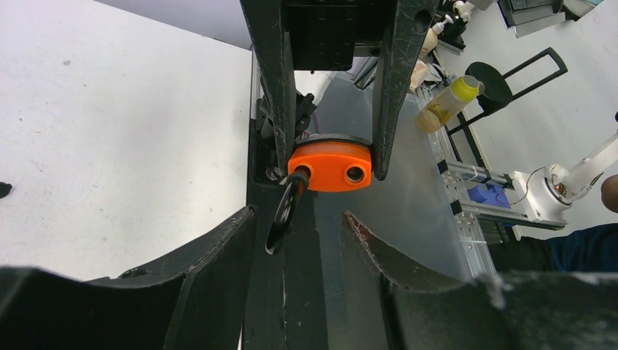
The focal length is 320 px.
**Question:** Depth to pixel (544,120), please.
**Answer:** 205.9 centimetres

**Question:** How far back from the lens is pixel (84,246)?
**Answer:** 41.0 centimetres

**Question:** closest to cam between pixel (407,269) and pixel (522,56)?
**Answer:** Pixel (407,269)

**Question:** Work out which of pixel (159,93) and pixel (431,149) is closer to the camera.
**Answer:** Pixel (159,93)

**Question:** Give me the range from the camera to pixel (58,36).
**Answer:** 54.4 centimetres

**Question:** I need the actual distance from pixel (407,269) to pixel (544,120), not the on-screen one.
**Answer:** 254.1 centimetres

